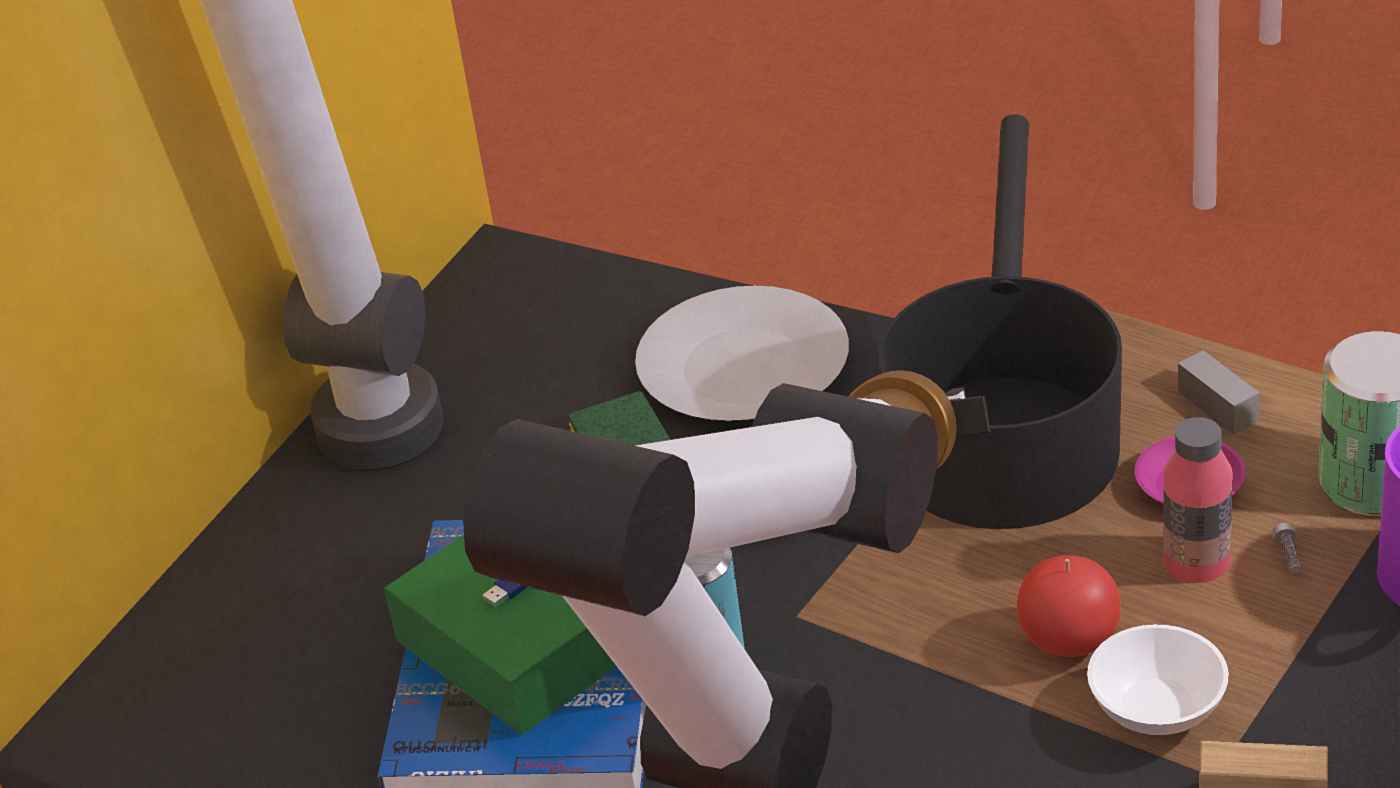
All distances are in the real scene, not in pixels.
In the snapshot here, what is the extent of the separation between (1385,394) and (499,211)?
186.6 centimetres

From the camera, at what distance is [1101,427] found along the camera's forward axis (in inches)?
74.97

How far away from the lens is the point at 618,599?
1.288 metres

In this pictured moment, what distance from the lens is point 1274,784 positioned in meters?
1.678

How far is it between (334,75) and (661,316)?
0.311 meters

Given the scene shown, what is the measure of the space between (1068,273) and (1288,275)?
259mm

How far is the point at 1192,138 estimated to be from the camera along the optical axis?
3498mm

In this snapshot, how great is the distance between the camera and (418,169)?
217.0cm

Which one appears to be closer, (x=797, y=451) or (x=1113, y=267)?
(x=797, y=451)

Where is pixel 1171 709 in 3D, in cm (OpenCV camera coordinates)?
(30.3, 20.3, 177.2)

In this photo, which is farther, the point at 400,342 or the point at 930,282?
the point at 930,282

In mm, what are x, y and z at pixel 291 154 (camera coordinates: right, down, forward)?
(-276, -162, 1860)

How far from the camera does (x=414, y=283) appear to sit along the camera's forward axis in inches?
79.15

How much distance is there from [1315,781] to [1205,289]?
5.389 feet

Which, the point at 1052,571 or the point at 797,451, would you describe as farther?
the point at 1052,571

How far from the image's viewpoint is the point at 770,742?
59.90 inches

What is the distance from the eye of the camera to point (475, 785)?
1.760m
